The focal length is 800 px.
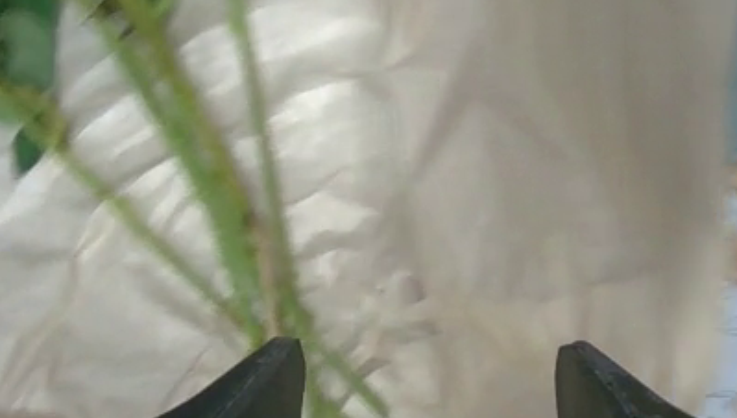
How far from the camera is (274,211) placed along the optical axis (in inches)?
15.06

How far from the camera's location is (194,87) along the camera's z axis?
398 mm

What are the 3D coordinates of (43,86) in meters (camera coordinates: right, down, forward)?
(-0.158, -0.059, 0.409)

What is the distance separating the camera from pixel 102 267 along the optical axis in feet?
1.28

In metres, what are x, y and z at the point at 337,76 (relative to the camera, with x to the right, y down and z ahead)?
(-0.014, -0.063, 0.392)

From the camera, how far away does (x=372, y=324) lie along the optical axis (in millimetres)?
367

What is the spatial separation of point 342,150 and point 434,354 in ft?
0.34

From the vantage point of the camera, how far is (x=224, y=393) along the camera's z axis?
11.4 cm

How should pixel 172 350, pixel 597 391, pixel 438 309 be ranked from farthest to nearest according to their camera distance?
pixel 172 350 > pixel 438 309 > pixel 597 391

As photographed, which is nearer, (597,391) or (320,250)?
(597,391)

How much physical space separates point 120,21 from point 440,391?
238 millimetres

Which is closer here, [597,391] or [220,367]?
[597,391]

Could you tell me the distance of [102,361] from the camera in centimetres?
38.2

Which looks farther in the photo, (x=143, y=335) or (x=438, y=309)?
(x=143, y=335)

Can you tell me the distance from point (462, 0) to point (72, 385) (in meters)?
0.26

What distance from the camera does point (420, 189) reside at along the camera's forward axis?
0.36 metres

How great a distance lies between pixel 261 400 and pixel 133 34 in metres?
0.33

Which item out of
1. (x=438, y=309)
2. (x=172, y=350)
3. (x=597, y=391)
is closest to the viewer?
(x=597, y=391)

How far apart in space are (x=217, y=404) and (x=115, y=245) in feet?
0.98

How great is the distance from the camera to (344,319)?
14.55 inches

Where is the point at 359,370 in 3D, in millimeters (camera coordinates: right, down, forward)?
(-4, 74, 364)

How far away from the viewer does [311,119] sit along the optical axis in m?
0.39

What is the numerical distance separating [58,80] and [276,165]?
119 millimetres
